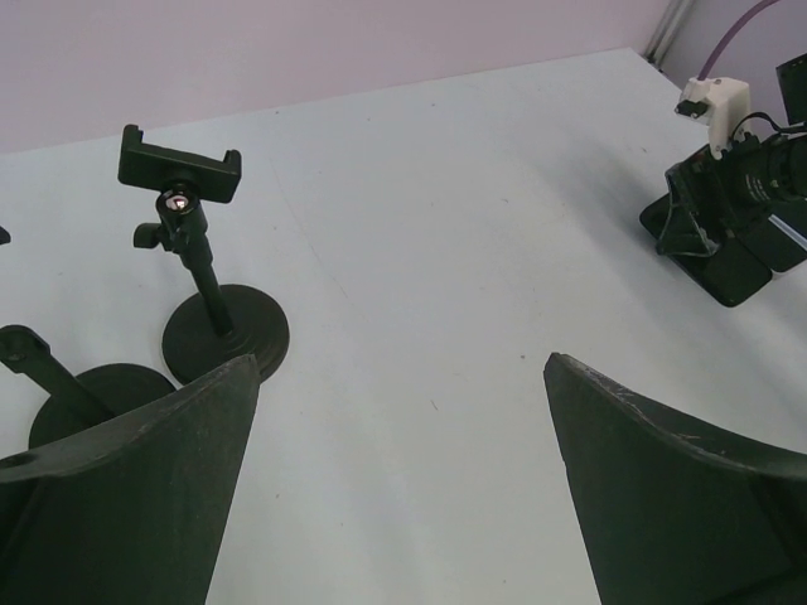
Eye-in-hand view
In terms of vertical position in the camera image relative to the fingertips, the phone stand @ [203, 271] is further up.
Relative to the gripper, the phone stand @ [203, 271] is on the left.
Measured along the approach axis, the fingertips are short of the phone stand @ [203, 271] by 0.172 m.
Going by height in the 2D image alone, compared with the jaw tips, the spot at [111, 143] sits higher.
